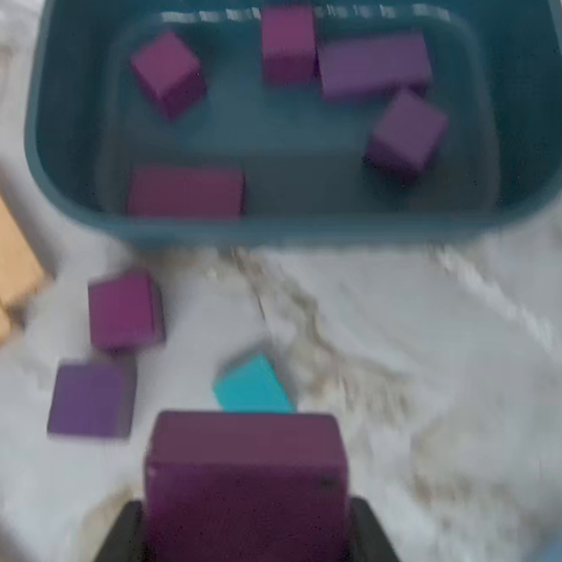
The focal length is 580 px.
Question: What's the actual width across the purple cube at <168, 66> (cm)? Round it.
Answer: 3

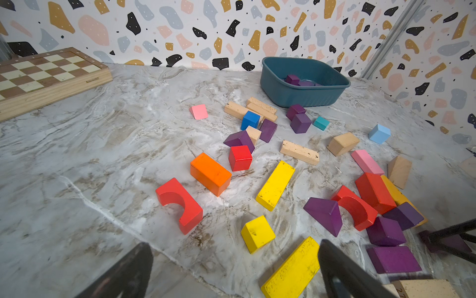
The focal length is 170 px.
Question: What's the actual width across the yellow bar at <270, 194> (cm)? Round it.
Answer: 3

